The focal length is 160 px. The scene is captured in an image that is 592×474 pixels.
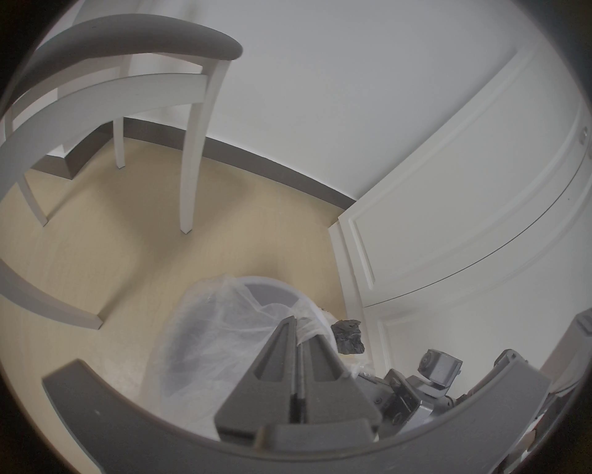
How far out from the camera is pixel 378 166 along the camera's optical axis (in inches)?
27.96

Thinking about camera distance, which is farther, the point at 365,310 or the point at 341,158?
the point at 341,158

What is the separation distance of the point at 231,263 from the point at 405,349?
0.557 metres

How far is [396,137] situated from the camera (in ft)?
1.875

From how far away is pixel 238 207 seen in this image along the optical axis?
21.51 inches

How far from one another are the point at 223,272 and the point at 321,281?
348 mm

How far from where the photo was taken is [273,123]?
51.1 cm

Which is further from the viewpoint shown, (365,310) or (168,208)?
(365,310)

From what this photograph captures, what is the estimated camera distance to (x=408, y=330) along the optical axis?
0.345m

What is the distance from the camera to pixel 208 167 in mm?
559

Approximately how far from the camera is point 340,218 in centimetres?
69.3

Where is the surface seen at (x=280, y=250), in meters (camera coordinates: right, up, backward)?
(-0.053, -0.045, -0.553)

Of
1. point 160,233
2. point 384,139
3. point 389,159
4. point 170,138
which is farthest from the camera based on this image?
point 389,159

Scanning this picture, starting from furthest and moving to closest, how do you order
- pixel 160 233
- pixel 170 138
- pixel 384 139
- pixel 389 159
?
pixel 389 159 → pixel 384 139 → pixel 170 138 → pixel 160 233

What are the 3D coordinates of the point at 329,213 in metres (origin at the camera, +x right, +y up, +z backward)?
(0.185, 0.132, -0.857)

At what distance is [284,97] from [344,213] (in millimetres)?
509

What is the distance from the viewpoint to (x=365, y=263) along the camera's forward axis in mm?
532

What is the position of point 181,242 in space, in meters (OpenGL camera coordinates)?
(-0.310, -0.015, -0.378)

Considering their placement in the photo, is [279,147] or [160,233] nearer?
[160,233]

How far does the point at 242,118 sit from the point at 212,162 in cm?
22.3

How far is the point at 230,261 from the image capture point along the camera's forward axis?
1.428 ft

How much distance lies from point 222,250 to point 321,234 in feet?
1.438

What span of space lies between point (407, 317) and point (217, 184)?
0.762 meters
